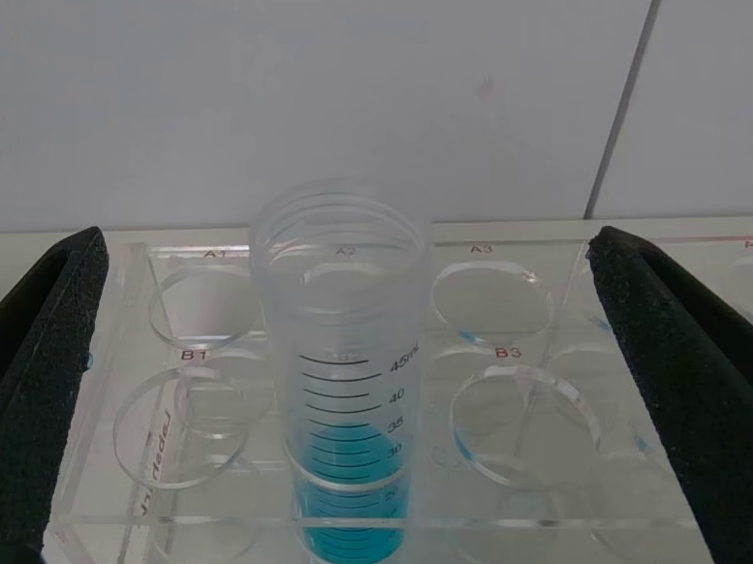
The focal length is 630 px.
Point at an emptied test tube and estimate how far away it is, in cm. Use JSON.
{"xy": [349, 347], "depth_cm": 9.8}
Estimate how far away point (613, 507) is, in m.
0.181
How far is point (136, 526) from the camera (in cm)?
19.5
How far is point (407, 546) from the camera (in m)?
0.188
